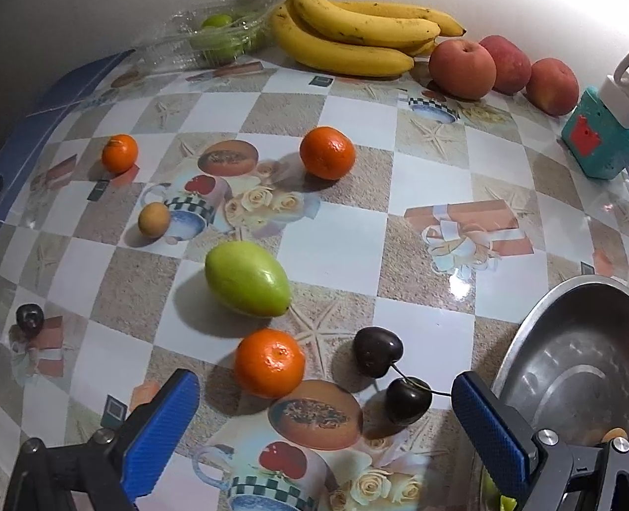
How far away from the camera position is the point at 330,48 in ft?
0.865

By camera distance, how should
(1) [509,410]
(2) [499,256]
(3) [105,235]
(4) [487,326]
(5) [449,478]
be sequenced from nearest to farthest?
(1) [509,410], (5) [449,478], (4) [487,326], (2) [499,256], (3) [105,235]

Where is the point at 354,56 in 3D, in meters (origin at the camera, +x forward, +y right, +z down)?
(0.261, 0.039, -0.205)

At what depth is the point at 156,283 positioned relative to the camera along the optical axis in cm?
19.0

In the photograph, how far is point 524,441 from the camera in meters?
0.057

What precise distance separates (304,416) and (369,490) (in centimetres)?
5.8

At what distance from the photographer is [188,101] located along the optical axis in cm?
27.5

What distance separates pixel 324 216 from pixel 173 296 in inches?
4.53

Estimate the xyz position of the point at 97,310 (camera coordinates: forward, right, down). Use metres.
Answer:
(0.182, -0.162, 0.037)

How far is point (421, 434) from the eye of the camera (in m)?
0.143

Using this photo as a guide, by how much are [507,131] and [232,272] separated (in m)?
0.291

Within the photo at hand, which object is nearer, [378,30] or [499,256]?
[499,256]

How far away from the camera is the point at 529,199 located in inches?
8.25

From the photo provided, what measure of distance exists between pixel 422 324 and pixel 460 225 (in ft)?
0.263

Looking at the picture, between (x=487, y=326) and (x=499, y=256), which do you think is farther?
(x=499, y=256)

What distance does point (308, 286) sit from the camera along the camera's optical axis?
18.5cm

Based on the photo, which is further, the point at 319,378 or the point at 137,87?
the point at 137,87

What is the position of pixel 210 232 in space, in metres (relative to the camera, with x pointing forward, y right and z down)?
(0.205, -0.073, -0.017)

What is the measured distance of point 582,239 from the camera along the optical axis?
0.192m

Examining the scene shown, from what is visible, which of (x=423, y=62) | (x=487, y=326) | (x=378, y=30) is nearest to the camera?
(x=487, y=326)

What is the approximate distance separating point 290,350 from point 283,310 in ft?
0.077

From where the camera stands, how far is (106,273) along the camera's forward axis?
0.640 feet

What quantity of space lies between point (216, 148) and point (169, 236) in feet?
0.287
